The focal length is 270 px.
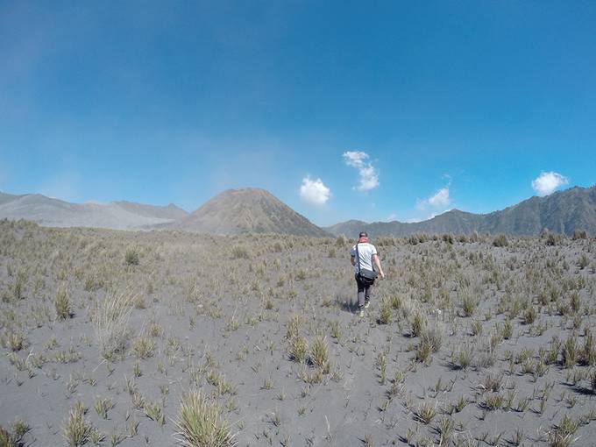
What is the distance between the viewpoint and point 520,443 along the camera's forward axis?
10.8 ft

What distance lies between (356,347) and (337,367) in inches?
32.2

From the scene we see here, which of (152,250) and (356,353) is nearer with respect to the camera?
(356,353)

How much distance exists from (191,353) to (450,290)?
25.0 feet

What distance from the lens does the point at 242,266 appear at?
500 inches

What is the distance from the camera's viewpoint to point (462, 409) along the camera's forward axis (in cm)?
391

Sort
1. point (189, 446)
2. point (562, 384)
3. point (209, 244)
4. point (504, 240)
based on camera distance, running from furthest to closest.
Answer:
point (209, 244) → point (504, 240) → point (562, 384) → point (189, 446)

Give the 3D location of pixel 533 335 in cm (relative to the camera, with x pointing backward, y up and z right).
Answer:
(-578, -235, 495)

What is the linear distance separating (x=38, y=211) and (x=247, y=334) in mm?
98210

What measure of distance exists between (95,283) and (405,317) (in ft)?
30.0

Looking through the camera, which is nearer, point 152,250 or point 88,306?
point 88,306

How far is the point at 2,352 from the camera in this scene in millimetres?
5109

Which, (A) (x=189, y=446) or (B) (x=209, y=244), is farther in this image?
(B) (x=209, y=244)

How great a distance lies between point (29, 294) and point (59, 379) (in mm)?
4594

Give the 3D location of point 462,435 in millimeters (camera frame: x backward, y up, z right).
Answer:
(-3482, -2684, 2084)

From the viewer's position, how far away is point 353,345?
5.70m

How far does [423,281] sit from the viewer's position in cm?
912

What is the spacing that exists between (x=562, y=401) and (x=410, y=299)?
3.78m

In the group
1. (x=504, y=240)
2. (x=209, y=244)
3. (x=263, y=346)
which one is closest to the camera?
(x=263, y=346)

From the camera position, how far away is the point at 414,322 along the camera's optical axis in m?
6.11

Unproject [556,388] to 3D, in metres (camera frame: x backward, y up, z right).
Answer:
(-4.11, -2.47, 3.87)

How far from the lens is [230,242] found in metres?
23.4

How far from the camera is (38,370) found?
4.77 m
